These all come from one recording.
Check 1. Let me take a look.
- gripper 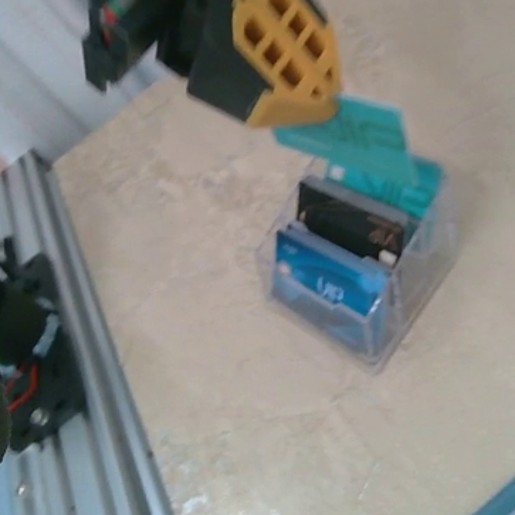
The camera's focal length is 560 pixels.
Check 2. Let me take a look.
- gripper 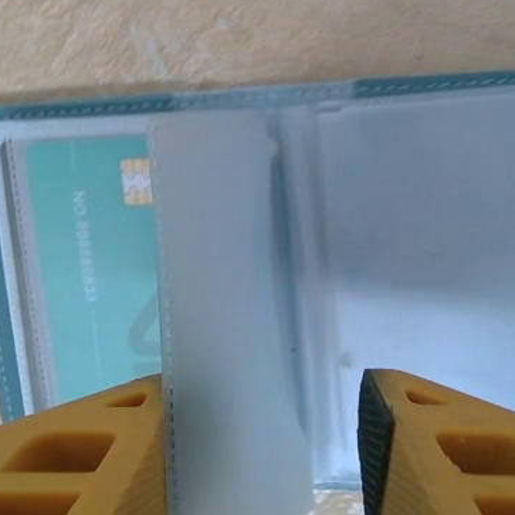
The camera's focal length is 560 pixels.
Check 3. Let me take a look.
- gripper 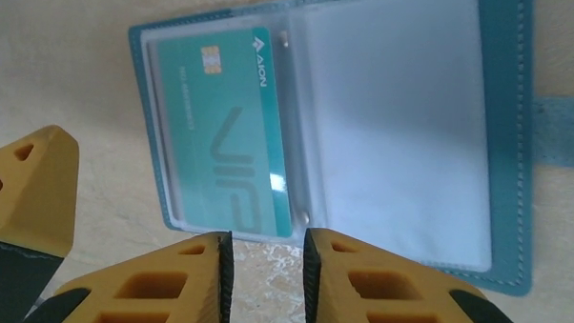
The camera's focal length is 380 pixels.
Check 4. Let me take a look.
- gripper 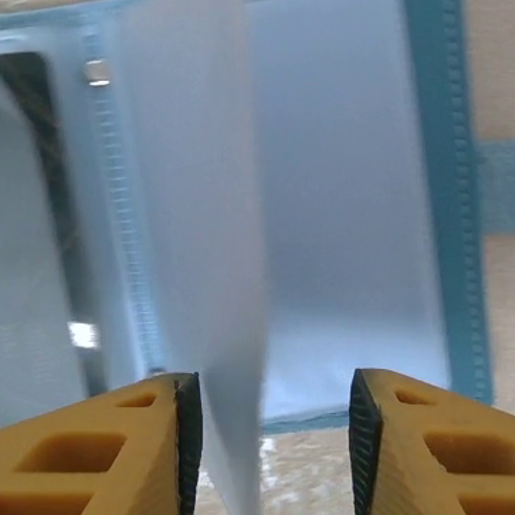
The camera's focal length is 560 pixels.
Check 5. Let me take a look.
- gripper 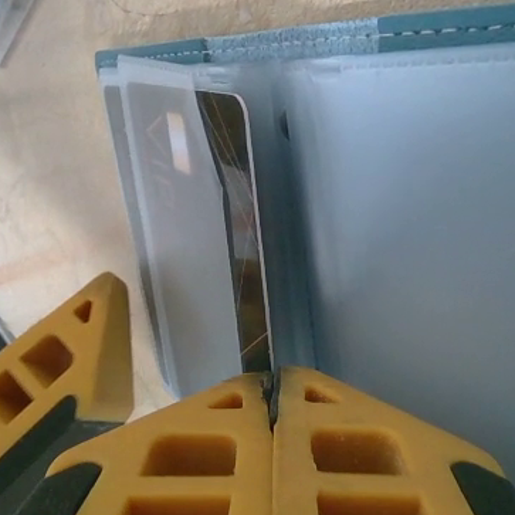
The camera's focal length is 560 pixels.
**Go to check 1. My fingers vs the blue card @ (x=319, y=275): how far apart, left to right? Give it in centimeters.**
2.7 cm to the right

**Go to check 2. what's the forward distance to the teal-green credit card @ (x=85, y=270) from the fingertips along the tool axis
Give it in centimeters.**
~4.4 cm

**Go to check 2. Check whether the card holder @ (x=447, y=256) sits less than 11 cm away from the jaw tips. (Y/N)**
Y

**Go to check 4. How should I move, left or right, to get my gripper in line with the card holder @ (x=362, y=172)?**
right

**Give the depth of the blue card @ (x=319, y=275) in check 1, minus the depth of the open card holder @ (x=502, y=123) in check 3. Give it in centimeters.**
25.1 cm

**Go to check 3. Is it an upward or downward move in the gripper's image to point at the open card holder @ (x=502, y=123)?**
up

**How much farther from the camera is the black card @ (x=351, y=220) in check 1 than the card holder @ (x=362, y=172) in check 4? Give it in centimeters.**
23.2 cm

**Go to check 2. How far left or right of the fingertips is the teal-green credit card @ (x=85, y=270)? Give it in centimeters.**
4.7 cm to the left

